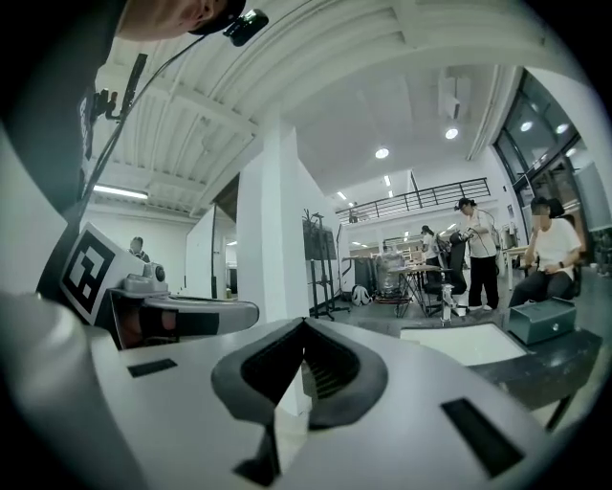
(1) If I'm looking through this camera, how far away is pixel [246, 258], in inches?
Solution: 61.6 inches.
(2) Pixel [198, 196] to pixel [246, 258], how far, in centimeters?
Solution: 237.9 centimeters.
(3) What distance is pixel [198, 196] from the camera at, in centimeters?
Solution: 267.0 centimeters.
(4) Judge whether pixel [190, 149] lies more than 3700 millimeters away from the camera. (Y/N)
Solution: N.
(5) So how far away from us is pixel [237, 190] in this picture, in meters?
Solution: 2.383 meters.
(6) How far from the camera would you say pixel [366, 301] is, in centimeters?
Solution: 280.0 centimeters.
